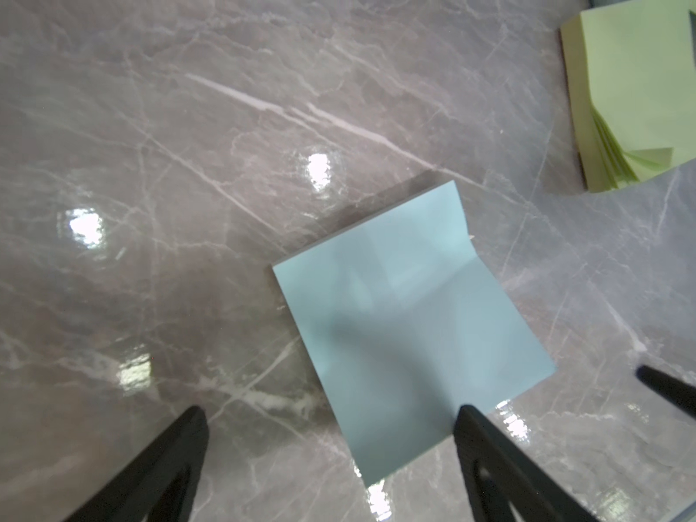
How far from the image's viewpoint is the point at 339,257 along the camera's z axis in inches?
4.16

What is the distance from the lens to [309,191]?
0.110m

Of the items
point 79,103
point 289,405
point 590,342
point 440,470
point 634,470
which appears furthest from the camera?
point 634,470

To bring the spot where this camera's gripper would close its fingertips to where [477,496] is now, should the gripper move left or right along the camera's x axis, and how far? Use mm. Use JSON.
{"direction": "right", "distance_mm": 43}

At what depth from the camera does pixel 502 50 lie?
132 mm

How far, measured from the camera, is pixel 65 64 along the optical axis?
83 millimetres

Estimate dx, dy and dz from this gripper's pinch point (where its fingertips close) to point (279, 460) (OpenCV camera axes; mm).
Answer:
(-22, 25, 19)

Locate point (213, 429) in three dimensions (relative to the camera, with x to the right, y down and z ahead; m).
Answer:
(-0.050, 0.058, 0.106)

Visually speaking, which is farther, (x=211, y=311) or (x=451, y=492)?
(x=451, y=492)

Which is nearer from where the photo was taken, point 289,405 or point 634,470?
point 289,405

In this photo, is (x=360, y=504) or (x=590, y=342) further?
(x=590, y=342)

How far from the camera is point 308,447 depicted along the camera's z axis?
119mm

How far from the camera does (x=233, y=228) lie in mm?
102

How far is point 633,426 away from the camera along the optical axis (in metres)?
0.183

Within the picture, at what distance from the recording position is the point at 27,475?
0.291 ft

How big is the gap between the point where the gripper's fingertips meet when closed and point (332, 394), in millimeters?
8

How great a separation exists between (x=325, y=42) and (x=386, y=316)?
9.8 cm

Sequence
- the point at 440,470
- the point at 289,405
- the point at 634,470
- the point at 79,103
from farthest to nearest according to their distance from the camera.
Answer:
the point at 634,470, the point at 440,470, the point at 289,405, the point at 79,103

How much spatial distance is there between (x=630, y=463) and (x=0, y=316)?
30.8cm

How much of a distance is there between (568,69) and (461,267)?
108mm

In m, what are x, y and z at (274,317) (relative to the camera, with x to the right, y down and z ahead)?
(-0.028, 0.020, 0.109)

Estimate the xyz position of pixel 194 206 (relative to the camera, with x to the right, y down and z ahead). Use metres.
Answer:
(-0.053, -0.018, 0.097)

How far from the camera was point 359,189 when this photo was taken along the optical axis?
0.116m

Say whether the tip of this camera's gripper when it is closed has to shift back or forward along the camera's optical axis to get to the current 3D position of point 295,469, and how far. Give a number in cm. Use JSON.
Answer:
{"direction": "forward", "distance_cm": 2.2}

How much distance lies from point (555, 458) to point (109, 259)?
0.740ft

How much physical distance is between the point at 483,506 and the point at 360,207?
9.7 cm

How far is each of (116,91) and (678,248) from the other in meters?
0.287
